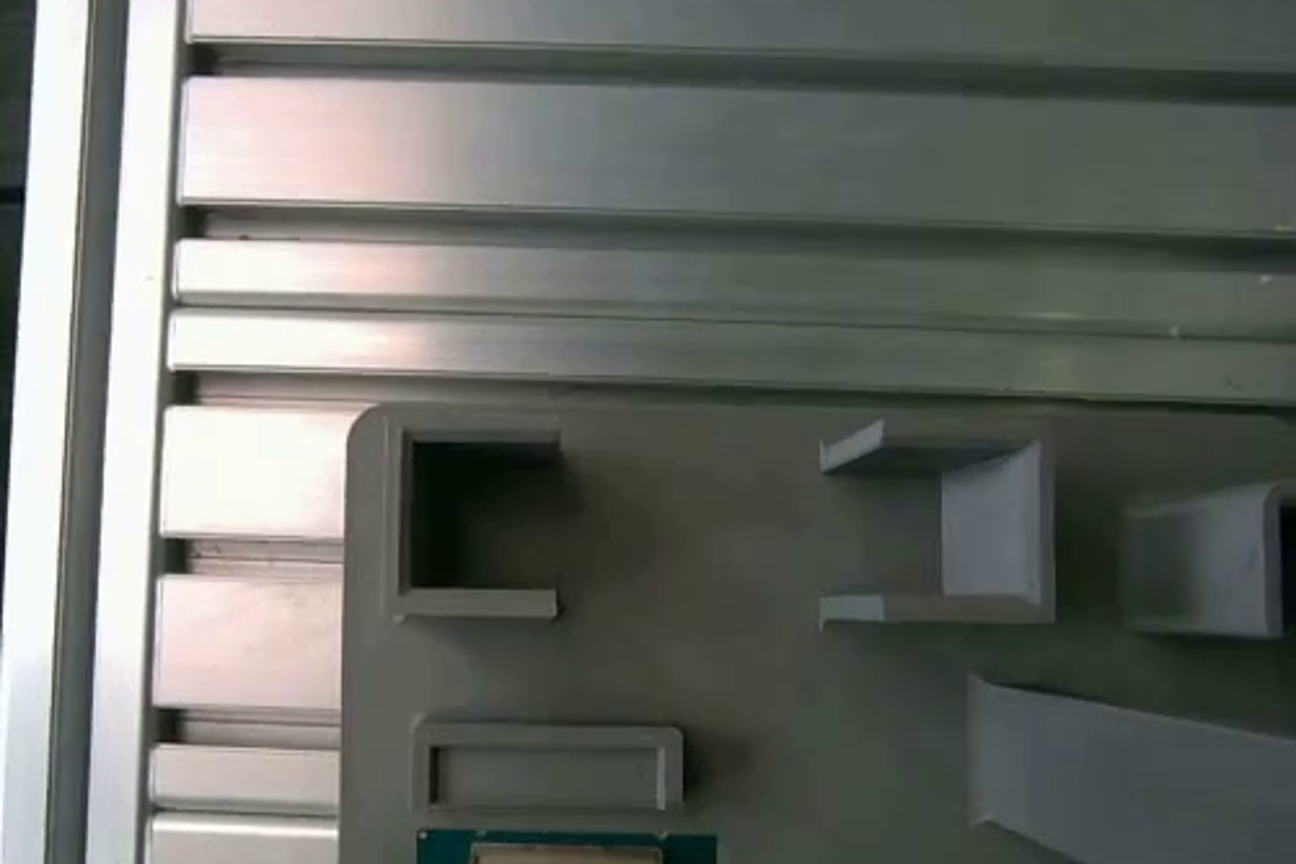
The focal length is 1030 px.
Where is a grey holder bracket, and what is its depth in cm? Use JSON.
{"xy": [1217, 565], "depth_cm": 20.3}
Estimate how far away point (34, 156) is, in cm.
24.6
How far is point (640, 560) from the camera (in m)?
0.233
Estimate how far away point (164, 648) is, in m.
0.241
